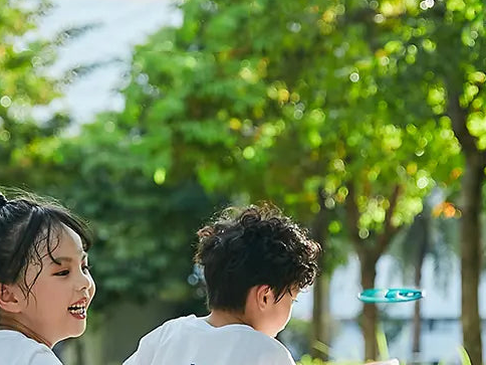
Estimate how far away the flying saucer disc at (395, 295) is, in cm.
344.7
